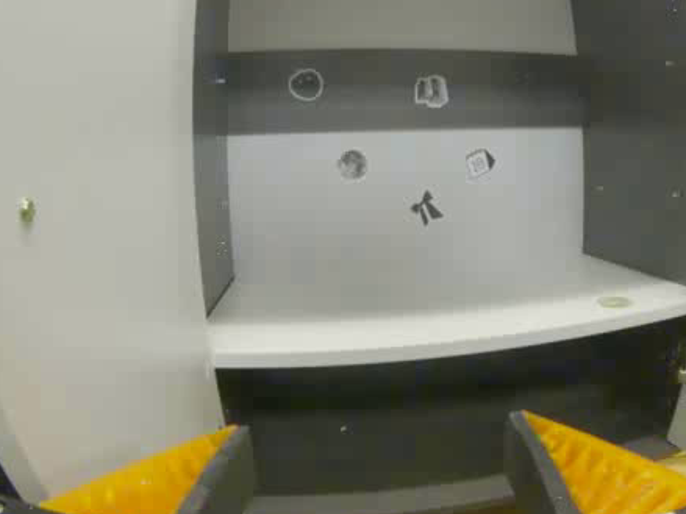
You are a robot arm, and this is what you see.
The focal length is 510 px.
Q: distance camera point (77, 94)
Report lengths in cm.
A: Approx. 17.9 cm.
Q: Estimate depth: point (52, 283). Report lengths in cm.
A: Approx. 16.6 cm.
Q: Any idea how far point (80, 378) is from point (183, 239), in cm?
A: Approx. 18.5 cm.
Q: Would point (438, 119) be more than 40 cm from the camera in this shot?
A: Yes.
